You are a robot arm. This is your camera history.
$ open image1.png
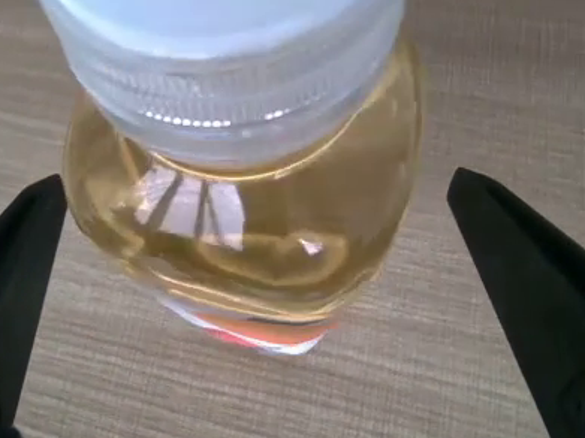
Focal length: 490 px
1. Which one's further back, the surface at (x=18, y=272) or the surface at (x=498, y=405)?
The surface at (x=498, y=405)
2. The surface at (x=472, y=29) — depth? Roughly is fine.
248 millimetres
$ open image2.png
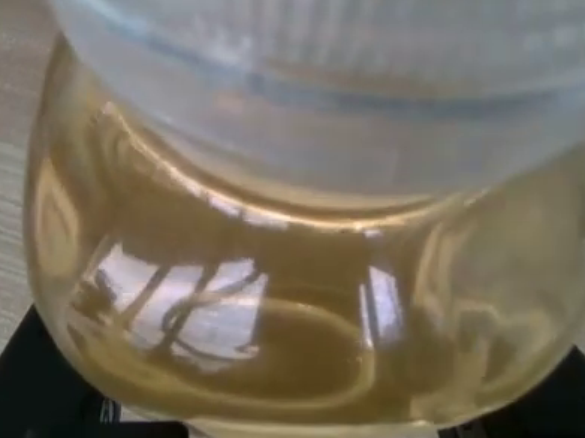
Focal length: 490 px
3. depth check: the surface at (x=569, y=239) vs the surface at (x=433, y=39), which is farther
The surface at (x=433, y=39)
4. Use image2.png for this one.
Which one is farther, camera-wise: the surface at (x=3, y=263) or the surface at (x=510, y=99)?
The surface at (x=510, y=99)
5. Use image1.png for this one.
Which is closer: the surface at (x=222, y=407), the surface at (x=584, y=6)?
The surface at (x=222, y=407)
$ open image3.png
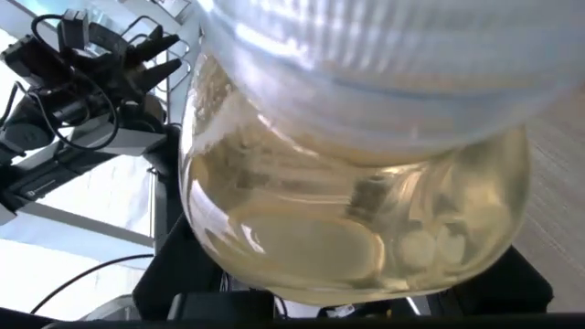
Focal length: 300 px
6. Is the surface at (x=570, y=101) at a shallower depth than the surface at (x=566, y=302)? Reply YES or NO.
NO
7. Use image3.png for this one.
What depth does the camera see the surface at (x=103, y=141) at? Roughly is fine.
391 millimetres
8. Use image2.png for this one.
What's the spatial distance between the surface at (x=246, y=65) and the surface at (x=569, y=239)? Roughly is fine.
143 millimetres
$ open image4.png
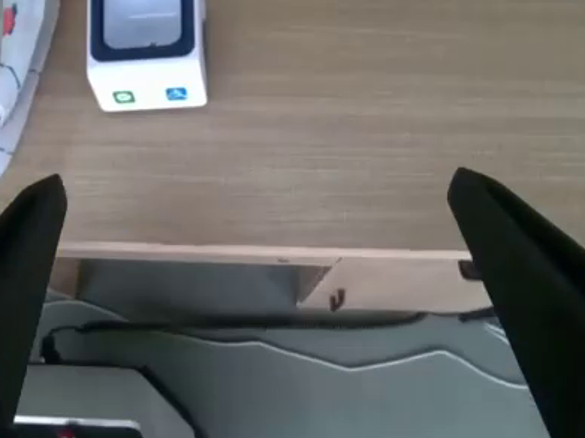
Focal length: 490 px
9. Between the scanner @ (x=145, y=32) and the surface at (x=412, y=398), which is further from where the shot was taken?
The surface at (x=412, y=398)
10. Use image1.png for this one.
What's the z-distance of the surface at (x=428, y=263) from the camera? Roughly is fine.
206 millimetres
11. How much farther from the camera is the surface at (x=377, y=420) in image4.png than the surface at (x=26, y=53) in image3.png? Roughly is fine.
742 millimetres
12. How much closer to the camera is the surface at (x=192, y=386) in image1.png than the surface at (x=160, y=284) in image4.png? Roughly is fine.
899 millimetres
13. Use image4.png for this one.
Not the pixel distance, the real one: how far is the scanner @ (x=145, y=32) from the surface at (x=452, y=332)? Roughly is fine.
978 millimetres
